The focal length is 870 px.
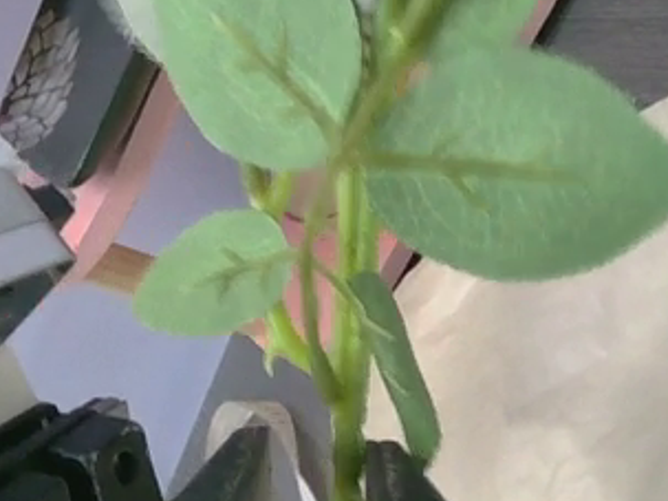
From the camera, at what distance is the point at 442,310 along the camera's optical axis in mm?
459

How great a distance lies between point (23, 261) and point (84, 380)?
1.810 feet

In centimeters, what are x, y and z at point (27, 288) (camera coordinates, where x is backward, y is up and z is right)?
(-17.2, -0.8, -6.1)

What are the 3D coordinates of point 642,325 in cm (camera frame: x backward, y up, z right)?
(-37.6, -3.3, 13.5)

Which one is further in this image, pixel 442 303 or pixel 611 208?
pixel 442 303

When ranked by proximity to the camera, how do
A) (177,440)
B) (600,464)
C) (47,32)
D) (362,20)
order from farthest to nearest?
(177,440), (47,32), (600,464), (362,20)

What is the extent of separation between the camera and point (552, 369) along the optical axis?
0.41 metres

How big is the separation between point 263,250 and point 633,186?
0.203 ft

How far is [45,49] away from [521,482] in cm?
35.1

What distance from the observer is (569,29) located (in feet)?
1.58

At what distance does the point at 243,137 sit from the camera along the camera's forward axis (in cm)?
13.5

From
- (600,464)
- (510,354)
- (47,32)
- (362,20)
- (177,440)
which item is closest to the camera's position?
(362,20)

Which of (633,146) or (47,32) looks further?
(47,32)

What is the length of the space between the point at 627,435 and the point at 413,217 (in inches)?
10.16

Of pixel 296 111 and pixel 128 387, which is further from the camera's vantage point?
pixel 128 387

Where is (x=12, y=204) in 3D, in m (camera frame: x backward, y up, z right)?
(-0.170, 0.009, -0.063)

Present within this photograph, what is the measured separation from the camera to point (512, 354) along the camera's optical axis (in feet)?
1.40

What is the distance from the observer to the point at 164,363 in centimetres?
72.0

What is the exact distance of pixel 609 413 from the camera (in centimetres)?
37.2

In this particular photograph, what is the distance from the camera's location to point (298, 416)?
1.831ft

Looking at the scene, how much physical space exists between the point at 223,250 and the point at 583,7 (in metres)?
0.39

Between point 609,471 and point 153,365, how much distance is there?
1.461 ft

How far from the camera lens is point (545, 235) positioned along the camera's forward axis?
0.480ft
